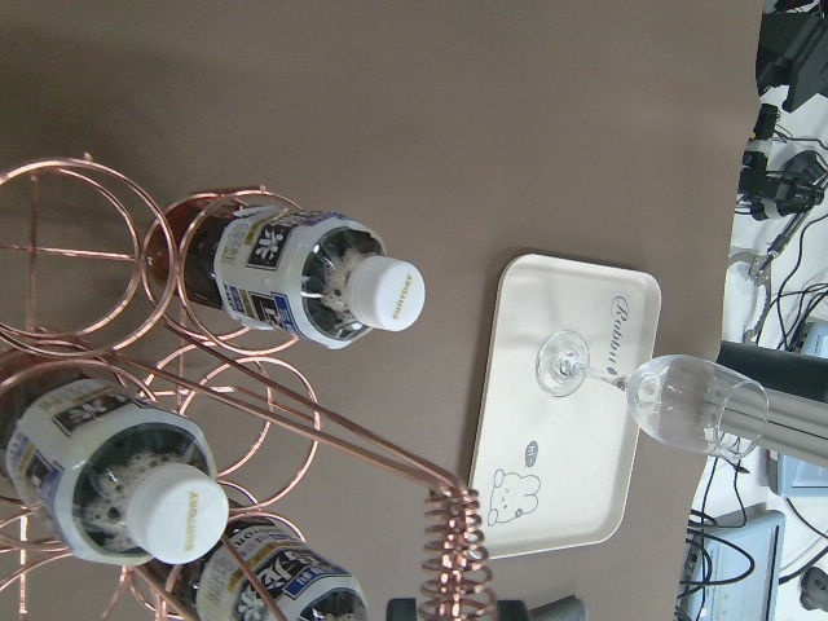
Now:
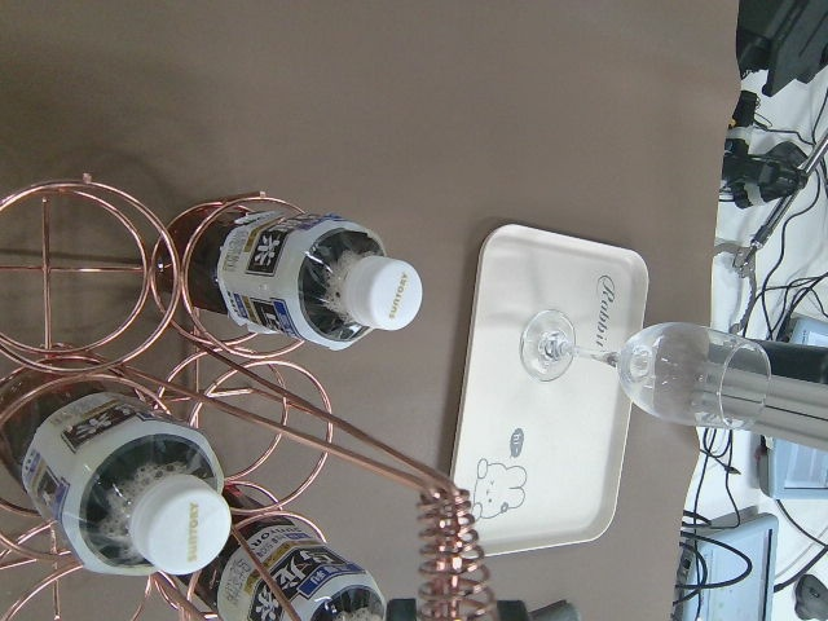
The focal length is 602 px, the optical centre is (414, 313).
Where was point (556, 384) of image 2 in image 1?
[570, 400]
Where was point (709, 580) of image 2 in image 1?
[714, 576]
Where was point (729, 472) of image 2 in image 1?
[738, 471]
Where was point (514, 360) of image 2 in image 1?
[530, 377]
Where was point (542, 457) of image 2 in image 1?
[555, 466]
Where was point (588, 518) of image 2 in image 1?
[597, 522]
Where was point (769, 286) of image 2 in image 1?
[784, 292]
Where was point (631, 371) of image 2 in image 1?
[639, 397]
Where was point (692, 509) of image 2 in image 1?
[700, 507]
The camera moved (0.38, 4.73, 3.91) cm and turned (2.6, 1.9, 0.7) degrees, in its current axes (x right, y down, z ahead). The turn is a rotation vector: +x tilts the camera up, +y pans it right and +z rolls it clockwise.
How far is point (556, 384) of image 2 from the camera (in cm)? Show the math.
Match in image 1: (570, 400)
Lens distortion: small
With the camera's turn undone = (570, 400) rotated by (-2.6, -1.9, -0.7) degrees = (551, 425)
Disparity in y = 425 - 384 = 41 px
Pixels from centre = 425 - 313 = 112 px
Depth = (focal length · move down - pixels from centre · move ahead) / disparity = (602 · 4.73 - 112 · 3.91) / 41 = (2847.46 - 437.92) / 41 = 2409.54 / 41 = 58.8 cm
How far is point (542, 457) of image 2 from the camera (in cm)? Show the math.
Match in image 1: (555, 466)
Lens distortion: small
With the camera's turn undone = (555, 466) rotated by (-2.6, -1.9, -0.7) degrees = (538, 493)
Disparity in y = 493 - 457 = 36 px
Pixels from centre = 493 - 313 = 180 px
Depth = (focal length · move down - pixels from centre · move ahead) / disparity = (602 · 4.73 - 180 · 3.91) / 36 = (2847.46 - 703.8) / 36 = 2143.66 / 36 = 59.5 cm
